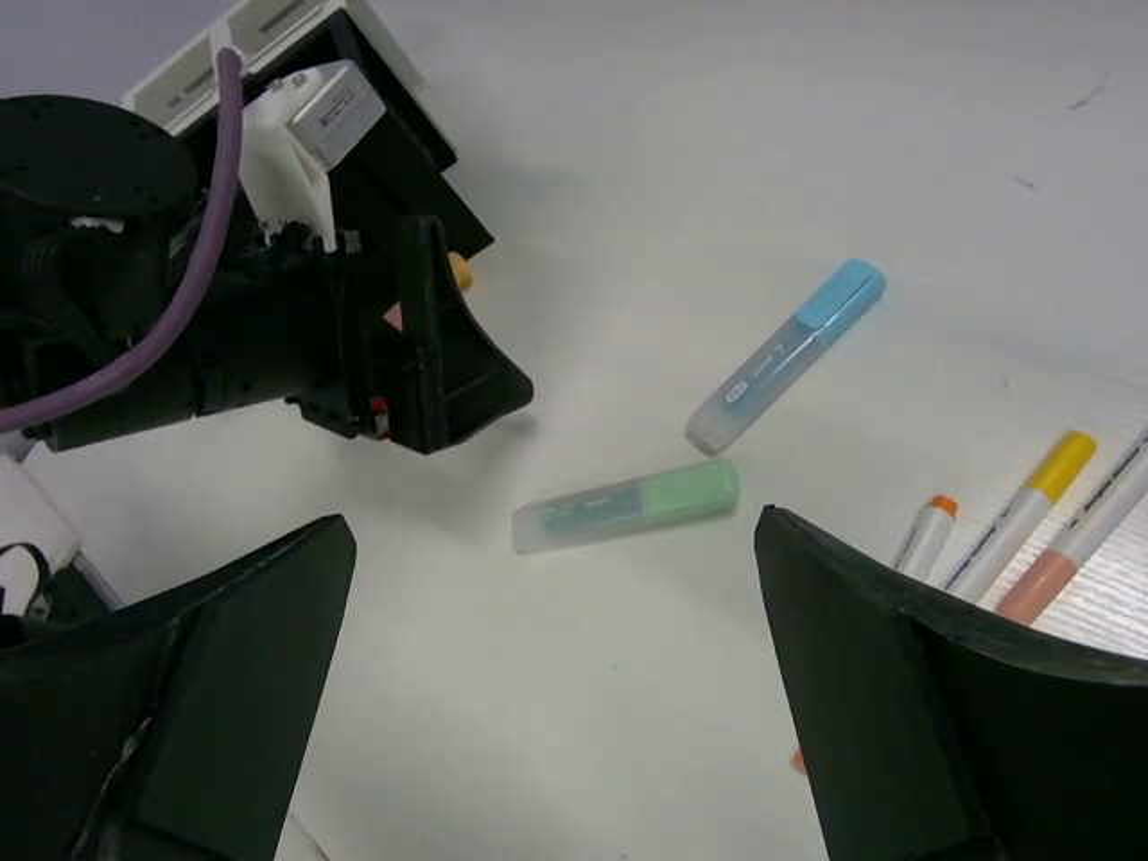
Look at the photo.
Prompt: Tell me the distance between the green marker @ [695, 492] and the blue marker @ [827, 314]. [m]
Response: Close to 0.105 m.

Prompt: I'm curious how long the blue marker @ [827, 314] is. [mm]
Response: 118 mm end to end.

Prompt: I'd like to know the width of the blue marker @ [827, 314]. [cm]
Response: I'd put it at 2.2 cm.

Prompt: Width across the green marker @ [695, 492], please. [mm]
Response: Something like 23 mm.

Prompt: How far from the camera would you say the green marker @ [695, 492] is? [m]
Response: The camera is 0.326 m from the green marker @ [695, 492].

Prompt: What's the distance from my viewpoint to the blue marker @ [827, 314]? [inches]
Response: It's about 13.1 in away.

